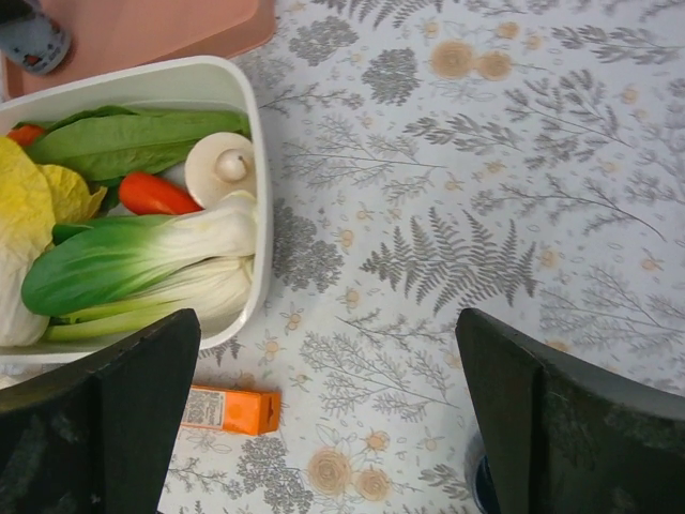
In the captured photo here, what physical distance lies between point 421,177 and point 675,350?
257 mm

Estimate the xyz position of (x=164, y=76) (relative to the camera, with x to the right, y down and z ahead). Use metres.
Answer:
(-0.174, -0.176, 0.447)

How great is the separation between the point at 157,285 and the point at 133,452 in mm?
382

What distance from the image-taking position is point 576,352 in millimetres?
394

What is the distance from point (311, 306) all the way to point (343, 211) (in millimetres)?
99

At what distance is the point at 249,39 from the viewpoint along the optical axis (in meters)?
0.501

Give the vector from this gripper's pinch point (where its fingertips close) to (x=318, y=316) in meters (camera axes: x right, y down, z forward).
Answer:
(-0.019, 0.038, 0.301)

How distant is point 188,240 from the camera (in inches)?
16.19

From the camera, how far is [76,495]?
77mm

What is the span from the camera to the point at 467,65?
455 millimetres

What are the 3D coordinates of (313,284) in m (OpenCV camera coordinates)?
(-0.029, 0.027, 0.456)

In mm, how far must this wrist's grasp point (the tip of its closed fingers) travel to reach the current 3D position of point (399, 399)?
299

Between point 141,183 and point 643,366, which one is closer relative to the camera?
point 643,366

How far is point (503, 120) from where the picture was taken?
0.439 metres

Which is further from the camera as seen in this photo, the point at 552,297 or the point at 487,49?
the point at 487,49

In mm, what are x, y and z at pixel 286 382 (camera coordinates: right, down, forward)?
(-55, 122, 447)

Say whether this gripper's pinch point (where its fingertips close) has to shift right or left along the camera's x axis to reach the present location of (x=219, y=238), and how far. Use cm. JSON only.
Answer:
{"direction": "left", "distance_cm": 10.3}

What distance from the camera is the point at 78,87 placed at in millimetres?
459

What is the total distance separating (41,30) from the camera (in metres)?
0.502

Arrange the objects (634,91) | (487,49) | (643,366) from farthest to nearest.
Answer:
(487,49) > (634,91) > (643,366)

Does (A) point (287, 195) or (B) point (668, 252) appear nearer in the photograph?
(B) point (668, 252)

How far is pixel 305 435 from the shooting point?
1.428 feet

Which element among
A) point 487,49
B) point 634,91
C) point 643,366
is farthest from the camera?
point 487,49

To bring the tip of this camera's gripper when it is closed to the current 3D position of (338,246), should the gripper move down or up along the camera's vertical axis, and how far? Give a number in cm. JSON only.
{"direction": "up", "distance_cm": 3.0}

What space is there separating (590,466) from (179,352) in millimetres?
102

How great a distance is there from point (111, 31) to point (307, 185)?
1.046 ft

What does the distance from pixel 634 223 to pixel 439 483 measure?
0.918ft
